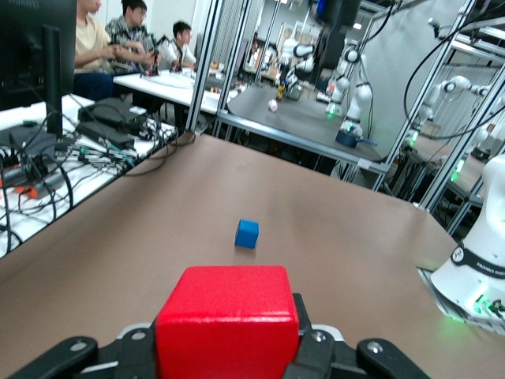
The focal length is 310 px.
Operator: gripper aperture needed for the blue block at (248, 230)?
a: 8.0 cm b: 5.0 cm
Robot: b
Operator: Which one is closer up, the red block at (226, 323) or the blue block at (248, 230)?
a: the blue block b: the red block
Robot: b
